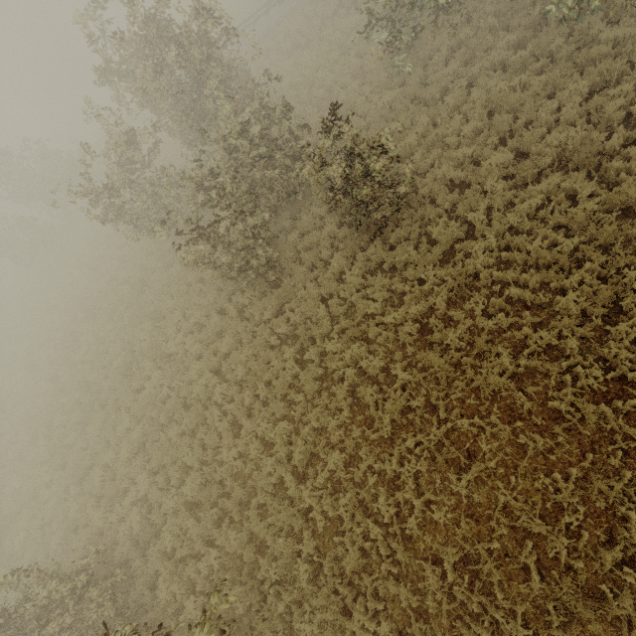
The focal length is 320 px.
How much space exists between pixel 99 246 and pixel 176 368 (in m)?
15.1

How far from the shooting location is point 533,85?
9.43 metres

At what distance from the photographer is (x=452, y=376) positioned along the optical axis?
7.78 m

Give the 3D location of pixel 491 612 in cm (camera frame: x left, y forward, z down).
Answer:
(-300, 550, 509)

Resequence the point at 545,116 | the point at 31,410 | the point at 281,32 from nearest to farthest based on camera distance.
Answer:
the point at 545,116
the point at 31,410
the point at 281,32

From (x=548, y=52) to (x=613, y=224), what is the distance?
24.3 feet

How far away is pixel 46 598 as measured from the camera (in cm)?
777

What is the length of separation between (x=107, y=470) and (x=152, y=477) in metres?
2.92

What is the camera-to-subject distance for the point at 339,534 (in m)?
7.52

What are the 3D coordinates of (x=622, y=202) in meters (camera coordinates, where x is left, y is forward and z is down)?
(-6.99, 7.30, -2.66)

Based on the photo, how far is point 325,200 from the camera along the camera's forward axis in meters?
8.48

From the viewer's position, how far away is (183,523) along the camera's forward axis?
9273 mm

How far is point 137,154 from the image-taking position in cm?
1264

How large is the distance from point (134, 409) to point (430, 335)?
37.0 feet

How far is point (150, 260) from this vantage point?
56.3 feet

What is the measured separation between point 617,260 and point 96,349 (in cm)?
2060

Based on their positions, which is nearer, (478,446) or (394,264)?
(478,446)

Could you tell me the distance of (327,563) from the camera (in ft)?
23.5

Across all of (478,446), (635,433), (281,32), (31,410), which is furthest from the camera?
(281,32)

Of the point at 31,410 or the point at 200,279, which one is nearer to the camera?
the point at 200,279

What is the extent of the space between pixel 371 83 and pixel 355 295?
11.4 meters

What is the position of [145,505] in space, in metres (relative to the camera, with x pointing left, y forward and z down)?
(5.67, 10.46, 6.16)

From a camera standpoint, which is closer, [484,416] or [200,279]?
[484,416]
